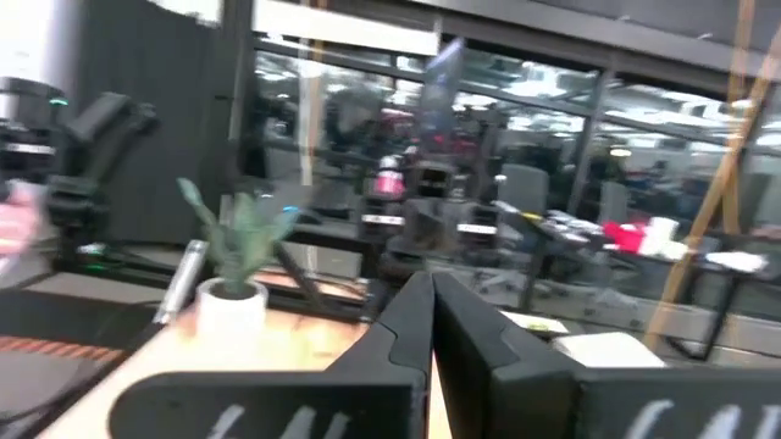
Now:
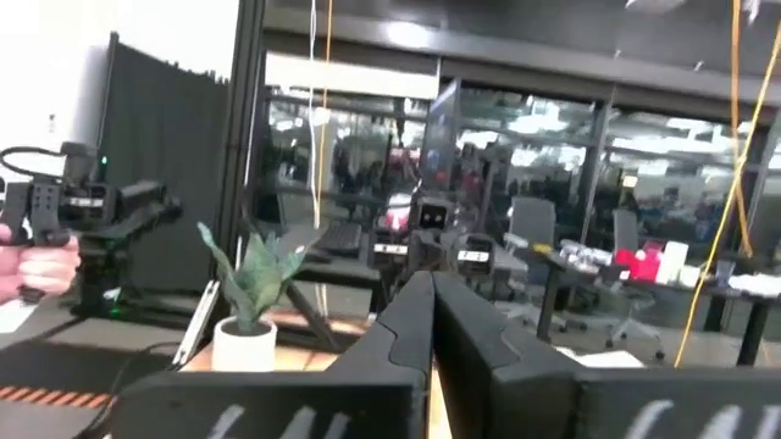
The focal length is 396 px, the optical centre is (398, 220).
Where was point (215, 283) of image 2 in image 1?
[200, 243]
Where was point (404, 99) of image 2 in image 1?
[399, 56]
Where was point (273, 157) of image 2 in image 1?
[261, 110]
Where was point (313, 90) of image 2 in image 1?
[305, 41]
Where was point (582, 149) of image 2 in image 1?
[577, 118]
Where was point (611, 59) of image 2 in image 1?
[617, 24]
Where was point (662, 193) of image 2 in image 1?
[651, 165]
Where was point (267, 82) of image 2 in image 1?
[256, 28]
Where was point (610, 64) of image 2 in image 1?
[615, 30]
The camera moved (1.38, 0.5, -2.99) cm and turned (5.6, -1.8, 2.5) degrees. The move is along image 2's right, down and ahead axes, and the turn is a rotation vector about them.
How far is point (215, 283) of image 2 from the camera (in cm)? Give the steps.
Same point in image 1: (200, 243)
Lens distortion: small
Without the rotation = (200, 243) rotated by (-5.6, 1.8, -2.5) degrees = (215, 290)
Disparity in y = 290 − 283 = 7 px, too small to triangulate
Estimated depth ≈ 73.8 cm
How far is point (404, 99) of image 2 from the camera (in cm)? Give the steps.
Same point in image 1: (399, 56)
Lens distortion: small
Without the rotation = (399, 56) rotated by (-5.6, 1.8, -2.5) degrees = (405, 100)
Disparity in x = 405 − 404 = 1 px, too small to triangulate
Estimated depth ≈ 356.9 cm
